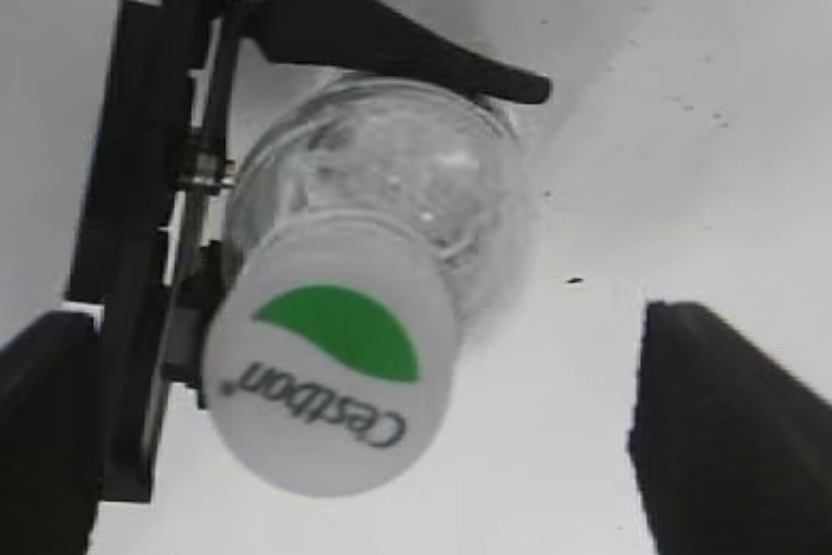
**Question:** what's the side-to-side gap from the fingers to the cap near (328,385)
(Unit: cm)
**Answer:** It comes to 0.5 centimeters left.

